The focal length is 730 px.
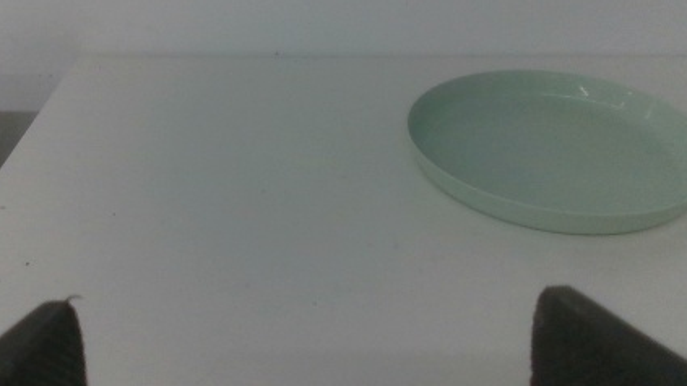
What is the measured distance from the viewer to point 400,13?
1.982 feet

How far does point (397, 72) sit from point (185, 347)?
331mm

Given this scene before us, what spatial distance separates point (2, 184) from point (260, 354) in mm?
216

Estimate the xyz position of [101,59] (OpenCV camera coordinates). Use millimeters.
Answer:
(-204, -113, 604)

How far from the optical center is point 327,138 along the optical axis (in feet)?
1.639

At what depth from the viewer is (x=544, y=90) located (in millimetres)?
547

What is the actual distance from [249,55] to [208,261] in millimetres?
275

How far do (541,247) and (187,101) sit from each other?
10.90 inches

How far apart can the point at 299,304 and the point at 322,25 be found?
312mm

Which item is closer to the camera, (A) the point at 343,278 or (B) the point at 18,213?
(A) the point at 343,278

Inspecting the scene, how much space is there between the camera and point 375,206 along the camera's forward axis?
1.422ft

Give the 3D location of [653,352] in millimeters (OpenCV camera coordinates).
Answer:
(39, 20, 98)

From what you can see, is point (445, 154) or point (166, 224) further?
point (445, 154)

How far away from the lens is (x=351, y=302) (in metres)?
0.364

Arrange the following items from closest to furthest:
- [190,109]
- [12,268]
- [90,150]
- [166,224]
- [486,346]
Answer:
[486,346] → [12,268] → [166,224] → [90,150] → [190,109]

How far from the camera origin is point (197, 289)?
0.367 meters

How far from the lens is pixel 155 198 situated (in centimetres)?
43.1

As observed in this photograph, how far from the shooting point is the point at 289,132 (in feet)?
1.655

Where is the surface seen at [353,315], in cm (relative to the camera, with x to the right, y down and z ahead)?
(0.4, 5.9, 35.6)

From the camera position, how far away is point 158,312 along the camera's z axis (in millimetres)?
352

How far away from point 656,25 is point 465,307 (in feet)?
1.243

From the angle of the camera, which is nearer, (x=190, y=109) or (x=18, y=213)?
(x=18, y=213)

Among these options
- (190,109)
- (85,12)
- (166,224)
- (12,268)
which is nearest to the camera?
(12,268)
